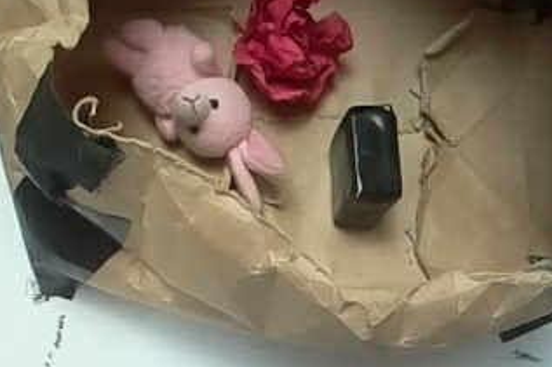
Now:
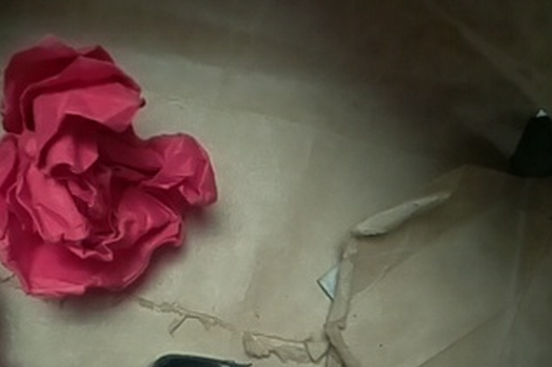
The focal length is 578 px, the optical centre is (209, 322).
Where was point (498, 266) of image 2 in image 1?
[508, 63]
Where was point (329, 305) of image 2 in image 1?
[419, 100]
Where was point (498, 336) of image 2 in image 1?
[517, 99]
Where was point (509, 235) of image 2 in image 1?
[509, 46]
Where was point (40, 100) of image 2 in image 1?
[271, 3]
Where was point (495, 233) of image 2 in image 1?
[501, 46]
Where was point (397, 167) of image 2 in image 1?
[440, 23]
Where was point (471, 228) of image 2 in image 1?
[487, 46]
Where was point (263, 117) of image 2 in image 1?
[362, 12]
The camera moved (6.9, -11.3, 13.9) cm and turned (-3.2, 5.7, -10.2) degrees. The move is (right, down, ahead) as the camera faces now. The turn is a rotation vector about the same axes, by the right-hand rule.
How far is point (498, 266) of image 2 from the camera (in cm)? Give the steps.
Match in image 1: (508, 63)
Lens distortion: too large to triangulate
Estimated depth: about 17.1 cm
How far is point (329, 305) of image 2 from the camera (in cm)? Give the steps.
Match in image 1: (419, 100)
Lens distortion: small
Corrected for the turn = (419, 100) rotated by (3.2, -5.7, 10.2) degrees = (398, 106)
Shift in y = 106 - 305 = -199 px
Pixels from centre = 106 - 322 = -216 px
Depth = (focal length * move down - pixels from centre * move ahead) / shift = (578 * (-11.3) - (-216) * 13.9) / (-199) = (-6531.4 - (-3002.4)) / (-199) = -3529 / (-199) = 17.7 cm
